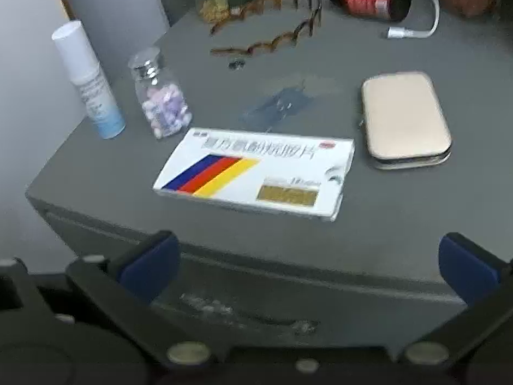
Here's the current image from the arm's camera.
Query: When swapping the beige pouch and the jar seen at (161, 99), which object travels toward the left of the frame: the jar or the beige pouch?
A: the beige pouch B: the jar
Result: A
Query: The beige pouch would end up on which side, right or left, if the picture were turned through 180°?
A: left B: right
Result: A
Query: Moving the jar which way, left or right, would make it less off-centre in the picture?
A: left B: right
Result: B
